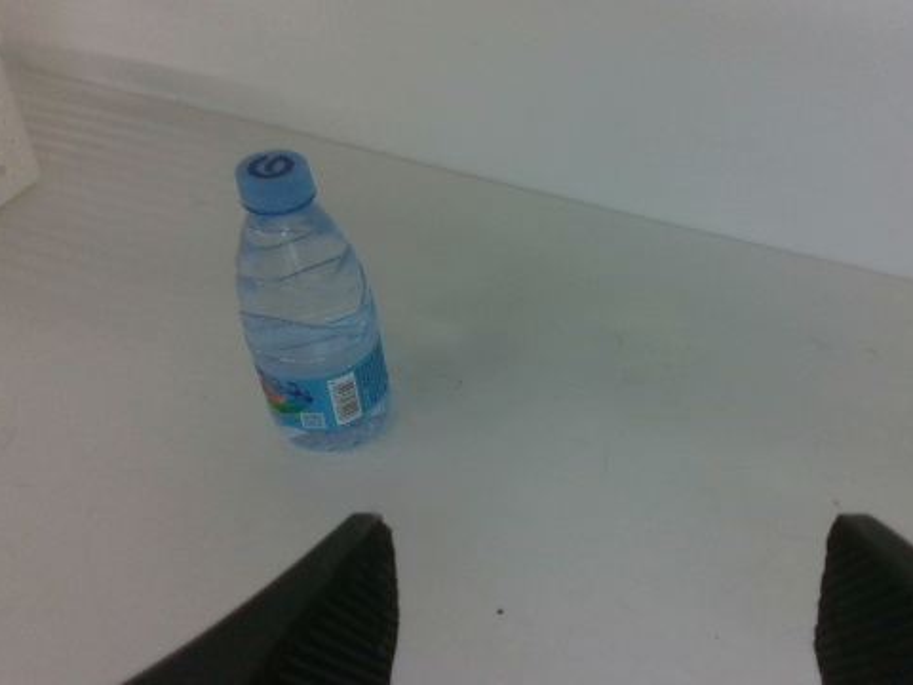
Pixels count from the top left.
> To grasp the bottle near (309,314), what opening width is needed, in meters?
approximately 0.061 m
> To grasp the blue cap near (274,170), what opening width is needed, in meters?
approximately 0.030 m
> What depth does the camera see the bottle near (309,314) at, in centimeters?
approximately 41.4 cm
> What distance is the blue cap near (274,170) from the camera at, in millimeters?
approximately 378 mm
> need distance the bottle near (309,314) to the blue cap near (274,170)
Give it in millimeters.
approximately 72 mm
